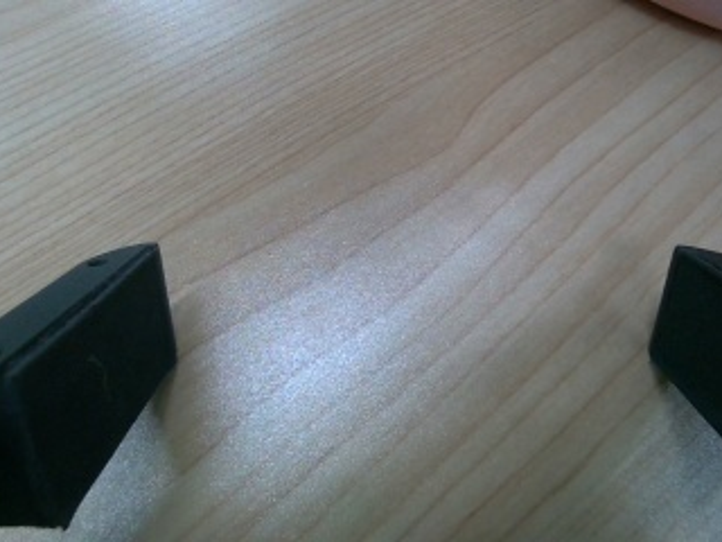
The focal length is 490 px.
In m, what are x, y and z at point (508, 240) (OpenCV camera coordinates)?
(0.032, -0.007, 0.105)

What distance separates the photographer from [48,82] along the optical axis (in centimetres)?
12.4

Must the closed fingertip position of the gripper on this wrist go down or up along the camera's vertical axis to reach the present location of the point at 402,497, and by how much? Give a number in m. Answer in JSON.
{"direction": "down", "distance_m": 0.034}

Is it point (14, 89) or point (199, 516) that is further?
point (14, 89)

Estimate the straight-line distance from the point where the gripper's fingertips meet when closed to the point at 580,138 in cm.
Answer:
5.4

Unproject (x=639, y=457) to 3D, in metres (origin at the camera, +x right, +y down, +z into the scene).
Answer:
(0.051, 0.034, 0.087)

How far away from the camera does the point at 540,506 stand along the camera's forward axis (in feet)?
0.278

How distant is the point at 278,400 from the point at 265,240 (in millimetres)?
34

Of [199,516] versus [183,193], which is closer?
[199,516]

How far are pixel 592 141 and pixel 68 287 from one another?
11.2 cm

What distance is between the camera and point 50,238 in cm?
10.8

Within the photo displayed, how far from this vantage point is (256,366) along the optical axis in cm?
9.6

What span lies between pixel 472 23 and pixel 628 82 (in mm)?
43

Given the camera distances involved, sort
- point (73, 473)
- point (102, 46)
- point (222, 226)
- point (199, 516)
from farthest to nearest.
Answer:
point (102, 46) > point (222, 226) > point (199, 516) > point (73, 473)

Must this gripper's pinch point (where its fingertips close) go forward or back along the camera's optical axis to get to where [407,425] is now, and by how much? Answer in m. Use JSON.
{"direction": "back", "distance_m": 0.021}

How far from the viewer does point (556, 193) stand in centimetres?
10.9

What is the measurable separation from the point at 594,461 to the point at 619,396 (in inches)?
0.53

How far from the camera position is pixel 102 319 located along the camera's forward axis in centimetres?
6.9

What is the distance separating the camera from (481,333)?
9.7 centimetres

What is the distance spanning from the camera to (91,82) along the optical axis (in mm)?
124

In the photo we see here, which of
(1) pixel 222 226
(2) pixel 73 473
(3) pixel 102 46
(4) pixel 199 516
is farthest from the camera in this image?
(3) pixel 102 46

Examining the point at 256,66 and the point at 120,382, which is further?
the point at 256,66

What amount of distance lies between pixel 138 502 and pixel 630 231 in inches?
4.41

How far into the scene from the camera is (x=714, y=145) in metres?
0.114

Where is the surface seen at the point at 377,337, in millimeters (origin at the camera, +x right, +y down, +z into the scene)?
(3, 13, 97)

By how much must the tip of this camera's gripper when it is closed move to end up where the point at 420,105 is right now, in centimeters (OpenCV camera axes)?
(0.0, -4.7, 0.8)

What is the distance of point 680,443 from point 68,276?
0.109 meters
